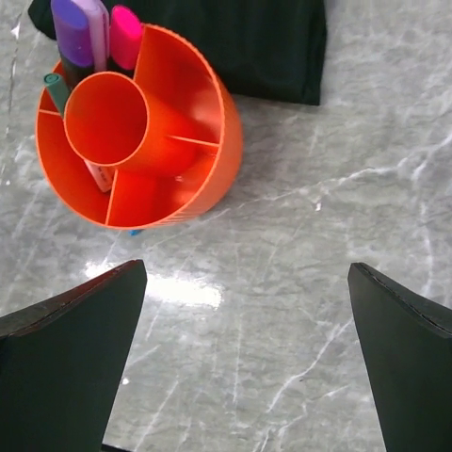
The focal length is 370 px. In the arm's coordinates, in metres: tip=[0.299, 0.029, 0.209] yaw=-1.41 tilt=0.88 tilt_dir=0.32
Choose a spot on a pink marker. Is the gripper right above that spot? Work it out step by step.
Pink marker: at (125, 25)
Going straight down, the gripper lands at: (292, 241)
Offset right in the image ≈ -0.100 m
Offset up in the image ≈ 0.149 m
Image right, in the arm's axes = (cos(yaw), sin(yaw)) = (cos(-1.41), sin(-1.41)) = (0.160, -0.987)
Image up, in the arm's axes = (-sin(yaw), cos(yaw)) = (0.987, 0.160)
Move = offset right × image right + offset up × image up = -0.100 × (0.160, -0.987) + 0.149 × (0.987, 0.160) = (0.131, 0.123) m
New position = tip + move = (0.299, 0.029) + (0.131, 0.123) = (0.430, 0.152) m
Distance to move = √(0.131² + 0.123²) = 0.180 m
Lined up (within 0.02 m)? 0.180 ≥ 0.02, so no
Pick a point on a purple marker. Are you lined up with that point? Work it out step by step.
Purple marker: at (72, 24)
Going straight down, the gripper lands at: (292, 241)
Offset right in the image ≈ -0.116 m
Offset up in the image ≈ 0.135 m
Image right, in the arm's axes = (cos(yaw), sin(yaw)) = (cos(-1.41), sin(-1.41)) = (0.160, -0.987)
Image up, in the arm's axes = (-sin(yaw), cos(yaw)) = (0.987, 0.160)
Move = offset right × image right + offset up × image up = -0.116 × (0.160, -0.987) + 0.135 × (0.987, 0.160) = (0.115, 0.136) m
New position = tip + move = (0.299, 0.029) + (0.115, 0.136) = (0.414, 0.165) m
Distance to move = √(0.115² + 0.136²) = 0.178 m
Lined up (within 0.02 m)? 0.178 ≥ 0.02, so no
